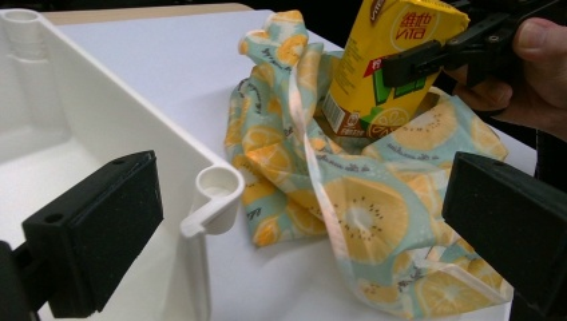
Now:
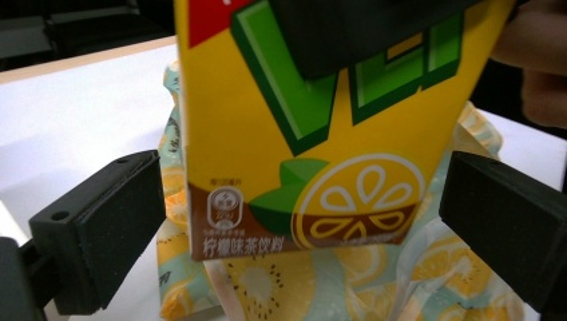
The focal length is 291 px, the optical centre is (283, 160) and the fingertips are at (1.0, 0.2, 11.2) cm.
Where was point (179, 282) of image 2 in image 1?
[271, 216]
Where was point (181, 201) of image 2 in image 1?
[265, 154]
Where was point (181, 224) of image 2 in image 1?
[266, 171]
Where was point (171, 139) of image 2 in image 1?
[255, 102]
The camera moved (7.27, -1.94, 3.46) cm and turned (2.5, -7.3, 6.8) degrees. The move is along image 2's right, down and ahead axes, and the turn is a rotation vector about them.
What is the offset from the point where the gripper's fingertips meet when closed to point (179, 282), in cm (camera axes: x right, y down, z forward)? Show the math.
In image 1: (271, 216)
Lens distortion: small
Without the rotation = (271, 216) rotated by (-2.5, 7.3, -6.8) degrees = (316, 228)
Shift in x = 316 - 179 = 137 px
Pixels from centre = 316 - 283 = 33 px
Depth = (focal length * move right - pixels from centre * move ahead) / shift = (291 * 7.27 - 33 * 3.46) / 137 = (2115.57 - 114.18) / 137 = 2001.39 / 137 = 14.6 cm
Right of the camera = (x - centre x) * depth / focal length = (179 - 283) * 14.6 / 291 = -5.2 cm
Down from the camera = (y - centre y) * depth / focal length = (282 - 160) * 14.6 / 291 = 6.1 cm
From the fingertips = (right, down, depth) - fingertips = (-5.2, 6.1, 14.6) - (1.0, 0.2, 11.2) = (-6.2, 5.9, 3.4) cm
Between the fingers? no
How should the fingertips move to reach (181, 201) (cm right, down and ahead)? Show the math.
In image 1: (265, 154)
Lens distortion: small
Without the rotation = (265, 154) rotated by (-2.5, 7.3, -6.8) degrees = (302, 167)
Shift in x = 302 - 181 = 121 px
Pixels from centre = 302 - 283 = 19 px
Depth = (focal length * move right - pixels from centre * move ahead) / shift = (291 * 7.27 - 19 * 3.46) / 121 = (2115.57 - 65.74) / 121 = 2049.83 / 121 = 16.9 cm
Right of the camera = (x - centre x) * depth / focal length = (181 - 283) * 16.9 / 291 = -5.9 cm
Down from the camera = (y - centre y) * depth / focal length = (201 - 160) * 16.9 / 291 = 2.4 cm
From the fingertips = (right, down, depth) - fingertips = (-5.9, 2.4, 16.9) - (1.0, 0.2, 11.2) = (-6.9, 2.2, 5.7) cm
Between the fingers? no
